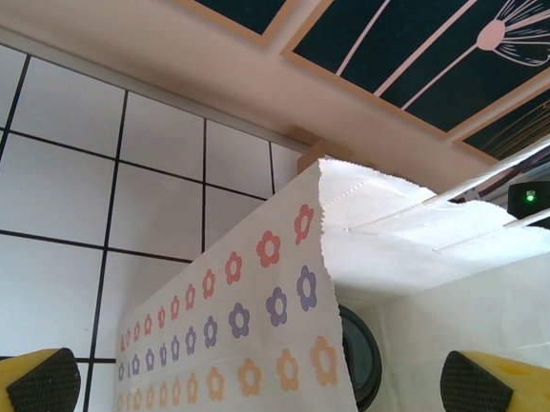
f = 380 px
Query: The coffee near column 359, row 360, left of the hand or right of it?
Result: Right
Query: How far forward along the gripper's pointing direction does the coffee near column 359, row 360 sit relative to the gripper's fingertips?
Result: Roughly 13.6 cm
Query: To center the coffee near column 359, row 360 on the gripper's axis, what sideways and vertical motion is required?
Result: Right 7.5 cm / down 13.5 cm
